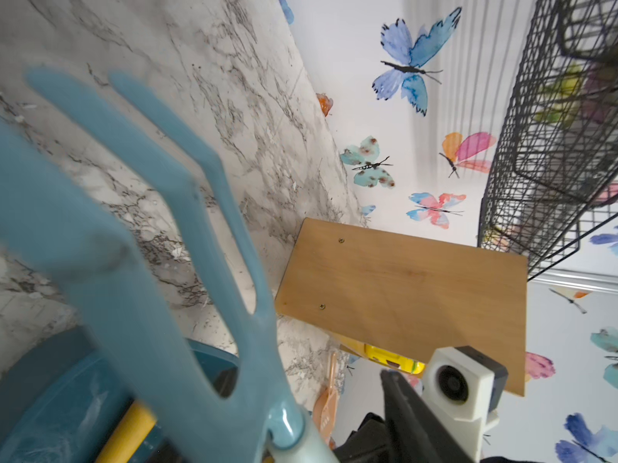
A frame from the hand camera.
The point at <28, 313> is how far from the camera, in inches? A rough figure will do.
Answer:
6 inches, roughly.
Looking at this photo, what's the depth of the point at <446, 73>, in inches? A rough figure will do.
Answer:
Roughly 14 inches from the viewpoint.
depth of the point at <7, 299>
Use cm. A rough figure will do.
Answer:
I'd estimate 14 centimeters.
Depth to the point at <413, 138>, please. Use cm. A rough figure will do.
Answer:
Approximately 46 centimeters.
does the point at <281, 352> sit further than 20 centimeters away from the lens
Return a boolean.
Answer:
true
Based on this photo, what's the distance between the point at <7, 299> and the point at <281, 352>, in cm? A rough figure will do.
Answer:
roughly 33 centimeters
